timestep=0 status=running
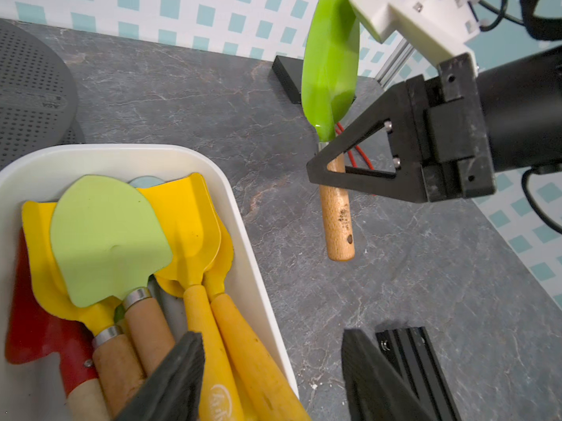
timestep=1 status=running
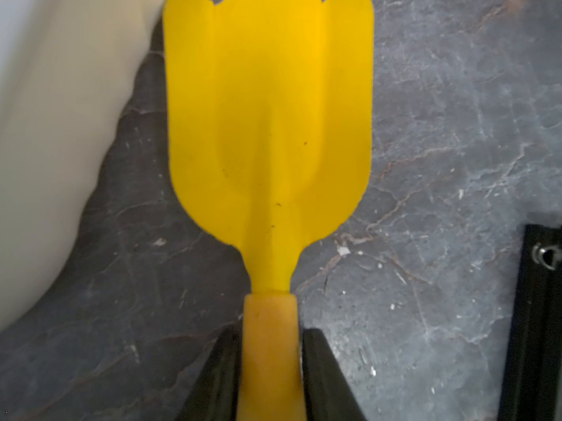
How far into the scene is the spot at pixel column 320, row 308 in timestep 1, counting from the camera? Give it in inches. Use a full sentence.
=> The spot at pixel column 320, row 308 in timestep 1 is at a depth of 4.2 inches.
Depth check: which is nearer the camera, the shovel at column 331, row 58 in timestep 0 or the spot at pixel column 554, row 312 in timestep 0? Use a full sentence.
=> Checking the shovel at column 331, row 58 in timestep 0 against the spot at pixel column 554, row 312 in timestep 0, the one with less depth is the shovel at column 331, row 58 in timestep 0.
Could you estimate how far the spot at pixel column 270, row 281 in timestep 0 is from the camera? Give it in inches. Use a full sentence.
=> From the lens, the spot at pixel column 270, row 281 in timestep 0 is about 11.3 inches away.
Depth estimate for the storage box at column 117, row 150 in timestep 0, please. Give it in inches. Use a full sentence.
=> The storage box at column 117, row 150 in timestep 0 lies at roughly 8.1 inches from the camera.
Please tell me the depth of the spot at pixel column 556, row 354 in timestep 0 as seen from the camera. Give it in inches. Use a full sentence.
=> The estimated depth of the spot at pixel column 556, row 354 in timestep 0 from the camera is 17.4 inches.
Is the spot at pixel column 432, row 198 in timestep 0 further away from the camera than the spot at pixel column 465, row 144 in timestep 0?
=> yes
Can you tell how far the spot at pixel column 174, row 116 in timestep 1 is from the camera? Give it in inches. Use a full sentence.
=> Relative to the camera, the spot at pixel column 174, row 116 in timestep 1 sits at a depth of 3.6 inches.
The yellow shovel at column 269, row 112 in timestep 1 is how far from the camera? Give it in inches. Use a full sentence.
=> Seen from the camera, the yellow shovel at column 269, row 112 in timestep 1 lies at a depth of 3.9 inches.
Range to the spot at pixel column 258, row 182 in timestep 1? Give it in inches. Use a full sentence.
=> In camera coordinates, the spot at pixel column 258, row 182 in timestep 1 has a depth of 3.8 inches.
